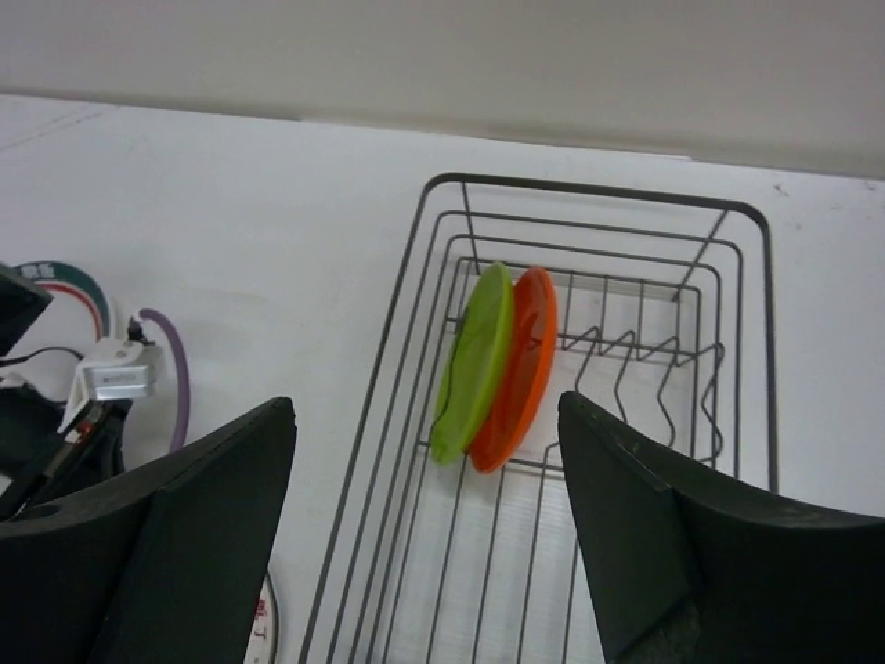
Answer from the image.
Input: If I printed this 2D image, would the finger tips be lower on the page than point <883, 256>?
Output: Yes.
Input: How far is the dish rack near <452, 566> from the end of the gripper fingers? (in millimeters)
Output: I'd put it at 305 mm.
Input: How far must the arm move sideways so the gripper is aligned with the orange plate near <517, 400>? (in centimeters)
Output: 5.0 cm to the right, roughly.
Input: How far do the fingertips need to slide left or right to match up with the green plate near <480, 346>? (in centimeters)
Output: Probably 2.9 cm to the right.
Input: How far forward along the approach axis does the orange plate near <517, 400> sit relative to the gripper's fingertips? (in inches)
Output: Estimated 4.1 in.
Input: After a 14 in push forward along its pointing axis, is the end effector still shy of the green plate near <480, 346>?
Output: No
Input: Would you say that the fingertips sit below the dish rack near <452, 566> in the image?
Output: No.
